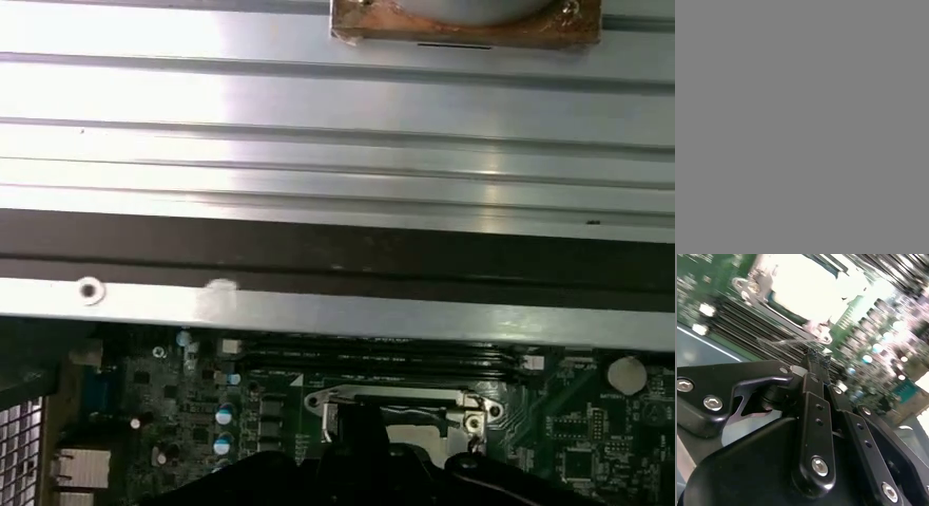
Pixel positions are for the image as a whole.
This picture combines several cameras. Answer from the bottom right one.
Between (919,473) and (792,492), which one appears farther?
(919,473)

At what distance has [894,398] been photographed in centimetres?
24.3

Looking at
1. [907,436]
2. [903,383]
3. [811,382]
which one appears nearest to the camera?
[811,382]

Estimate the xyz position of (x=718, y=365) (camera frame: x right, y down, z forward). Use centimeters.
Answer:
(-3.7, -0.6, 9.0)

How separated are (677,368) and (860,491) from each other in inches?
3.07

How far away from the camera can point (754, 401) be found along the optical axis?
108mm

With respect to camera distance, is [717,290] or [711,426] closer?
[711,426]

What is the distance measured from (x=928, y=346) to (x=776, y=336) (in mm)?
151

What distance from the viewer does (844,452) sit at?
0.083m

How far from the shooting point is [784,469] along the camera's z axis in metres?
0.065

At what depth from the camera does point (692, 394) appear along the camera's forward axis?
7.0cm

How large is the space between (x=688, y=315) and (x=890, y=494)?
0.210 m

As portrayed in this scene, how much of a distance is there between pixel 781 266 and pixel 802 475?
159mm

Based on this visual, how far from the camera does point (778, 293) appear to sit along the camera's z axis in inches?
6.86

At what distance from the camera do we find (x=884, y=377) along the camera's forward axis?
0.231 meters

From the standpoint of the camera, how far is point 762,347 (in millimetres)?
209

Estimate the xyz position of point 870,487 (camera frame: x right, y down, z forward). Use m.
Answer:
(0.021, 0.033, 0.065)
